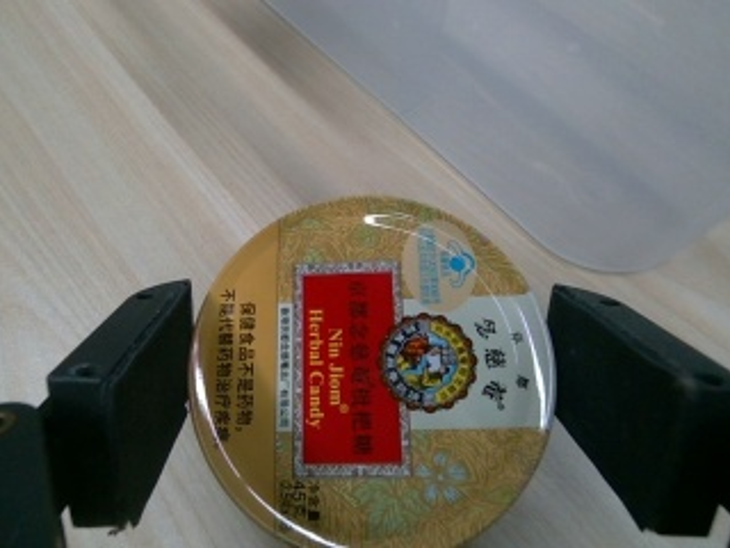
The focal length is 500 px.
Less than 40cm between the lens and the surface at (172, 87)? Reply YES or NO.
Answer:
YES
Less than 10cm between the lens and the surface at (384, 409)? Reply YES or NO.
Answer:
YES
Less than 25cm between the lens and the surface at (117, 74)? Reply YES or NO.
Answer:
YES
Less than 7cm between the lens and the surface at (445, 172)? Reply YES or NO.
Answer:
NO
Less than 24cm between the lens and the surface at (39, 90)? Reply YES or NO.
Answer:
YES
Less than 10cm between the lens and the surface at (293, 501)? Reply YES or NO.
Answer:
YES
